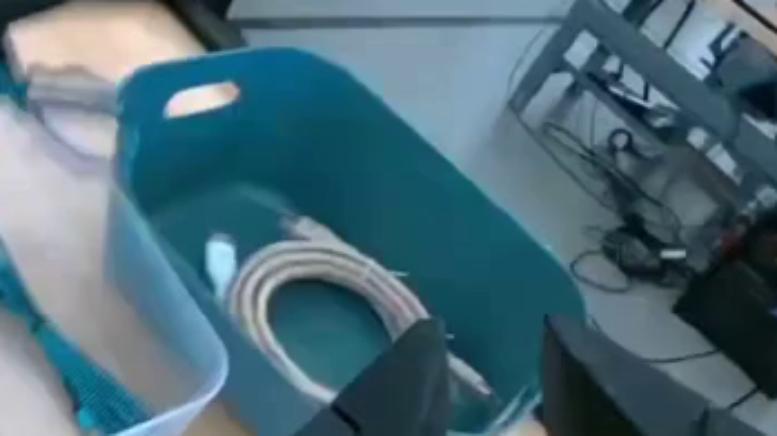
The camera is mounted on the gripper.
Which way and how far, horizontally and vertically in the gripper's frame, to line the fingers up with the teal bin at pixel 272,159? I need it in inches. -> Left: 4.8in, then down: 3.5in.
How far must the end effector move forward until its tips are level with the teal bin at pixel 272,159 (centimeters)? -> 41.4cm.
